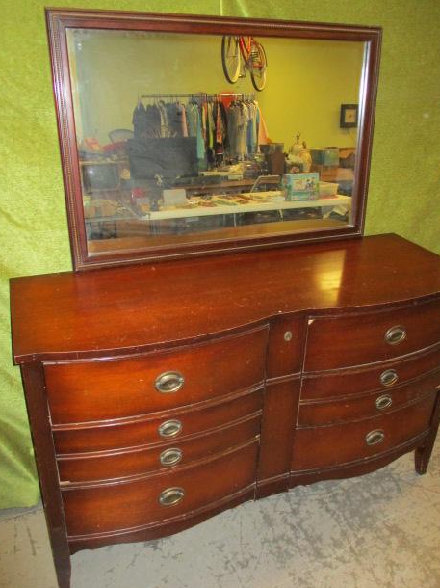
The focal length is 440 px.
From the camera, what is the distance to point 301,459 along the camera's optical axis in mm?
1475

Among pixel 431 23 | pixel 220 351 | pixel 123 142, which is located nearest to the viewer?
pixel 220 351

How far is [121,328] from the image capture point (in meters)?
1.10

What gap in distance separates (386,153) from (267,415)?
116 cm

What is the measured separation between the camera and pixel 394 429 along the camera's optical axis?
5.17ft

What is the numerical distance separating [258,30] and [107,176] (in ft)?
2.20

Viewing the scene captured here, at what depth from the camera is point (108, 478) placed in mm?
1196

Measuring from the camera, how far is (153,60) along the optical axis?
1319 millimetres

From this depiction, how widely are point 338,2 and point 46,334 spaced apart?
1435mm

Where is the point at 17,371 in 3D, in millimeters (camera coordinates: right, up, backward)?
(-696, -267, -1530)

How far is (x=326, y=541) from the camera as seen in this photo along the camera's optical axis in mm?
1579

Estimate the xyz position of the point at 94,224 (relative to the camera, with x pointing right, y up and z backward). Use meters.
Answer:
(-0.40, 0.22, -1.41)

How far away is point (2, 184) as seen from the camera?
131cm

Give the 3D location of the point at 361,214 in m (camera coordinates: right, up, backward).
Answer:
(0.57, 0.32, -1.78)

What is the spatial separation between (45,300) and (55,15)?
0.77 meters

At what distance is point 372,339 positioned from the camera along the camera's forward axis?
1347 millimetres

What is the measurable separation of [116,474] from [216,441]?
11.4 inches

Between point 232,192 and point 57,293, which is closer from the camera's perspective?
point 57,293

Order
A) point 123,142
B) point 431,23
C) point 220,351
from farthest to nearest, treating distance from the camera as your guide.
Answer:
point 431,23
point 123,142
point 220,351

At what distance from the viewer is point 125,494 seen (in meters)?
1.24

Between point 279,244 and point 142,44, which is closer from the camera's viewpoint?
point 142,44

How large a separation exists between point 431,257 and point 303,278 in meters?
0.55

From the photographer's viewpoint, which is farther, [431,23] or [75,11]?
[431,23]
